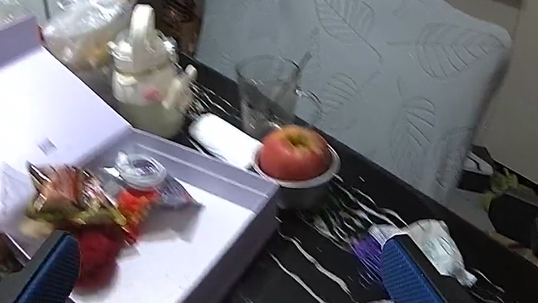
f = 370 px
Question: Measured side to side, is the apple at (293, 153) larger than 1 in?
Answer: yes

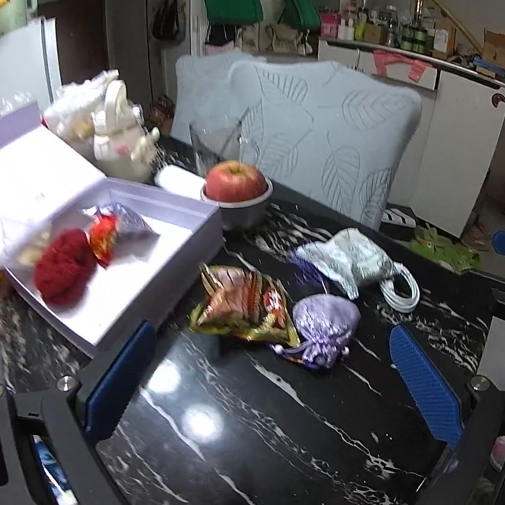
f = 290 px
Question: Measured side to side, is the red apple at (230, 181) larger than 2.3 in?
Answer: yes

